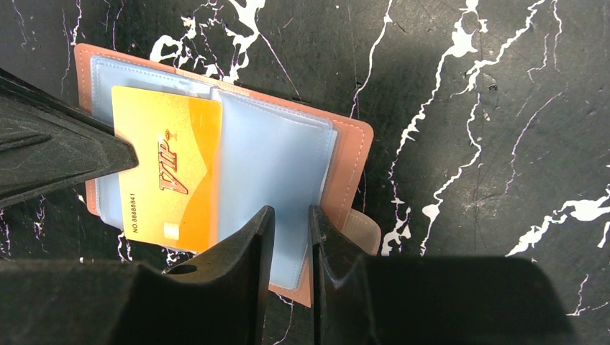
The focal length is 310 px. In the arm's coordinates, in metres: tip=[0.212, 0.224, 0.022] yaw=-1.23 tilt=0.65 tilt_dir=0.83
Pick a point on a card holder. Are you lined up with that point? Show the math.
Card holder: pixel (278, 140)
Going straight down, the gripper lands at: (291, 210)
Error right in the picture ≈ -0.005 m
Error up in the picture ≈ 0.034 m
Picture right, in the arm's axes = (cos(yaw), sin(yaw)) = (cos(-1.23), sin(-1.23)) = (0.334, -0.942)
Picture up, in the arm's axes = (-sin(yaw), cos(yaw)) = (0.942, 0.334)
Move = error right × picture right + error up × picture up = -0.005 × (0.334, -0.942) + 0.034 × (0.942, 0.334) = (0.030, 0.016) m
New position = tip + move = (0.212, 0.224) + (0.030, 0.016) = (0.242, 0.240) m
Distance to move = √(0.030² + 0.016²) = 0.034 m
Lined up (within 0.02 m)? 0.034 ≥ 0.02, so no
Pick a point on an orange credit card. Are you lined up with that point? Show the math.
Orange credit card: pixel (168, 123)
Going straight down, the gripper lands at: (291, 210)
Error right in the picture ≈ -0.059 m
Error up in the picture ≈ 0.040 m
Picture right, in the arm's axes = (cos(yaw), sin(yaw)) = (cos(-1.23), sin(-1.23)) = (0.334, -0.942)
Picture up, in the arm's axes = (-sin(yaw), cos(yaw)) = (0.942, 0.334)
Move = error right × picture right + error up × picture up = -0.059 × (0.334, -0.942) + 0.040 × (0.942, 0.334) = (0.018, 0.069) m
New position = tip + move = (0.212, 0.224) + (0.018, 0.069) = (0.230, 0.293) m
Distance to move = √(0.018² + 0.069²) = 0.071 m
Lined up (within 0.02 m)? 0.071 ≥ 0.02, so no
